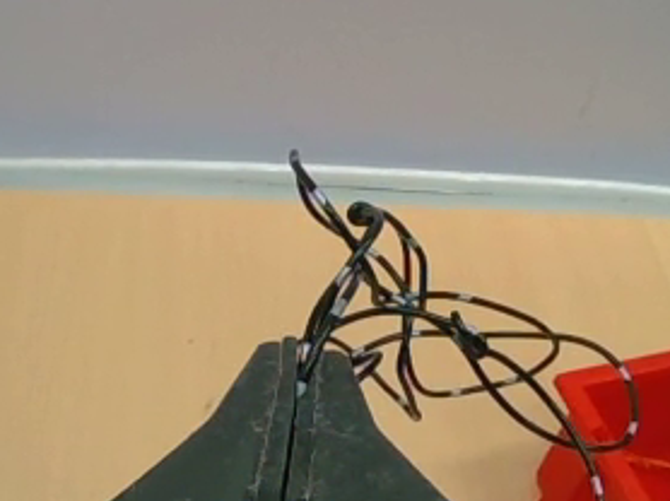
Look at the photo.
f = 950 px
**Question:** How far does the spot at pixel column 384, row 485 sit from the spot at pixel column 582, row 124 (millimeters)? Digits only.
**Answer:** 564

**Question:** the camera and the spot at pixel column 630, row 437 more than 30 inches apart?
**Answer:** No.

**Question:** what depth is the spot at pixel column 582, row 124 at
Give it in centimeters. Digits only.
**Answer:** 62.0

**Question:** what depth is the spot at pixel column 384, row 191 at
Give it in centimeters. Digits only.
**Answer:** 62.4

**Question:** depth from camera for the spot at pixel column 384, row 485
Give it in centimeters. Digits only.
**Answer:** 9.0

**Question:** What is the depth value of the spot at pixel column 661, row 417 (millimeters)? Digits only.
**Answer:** 464

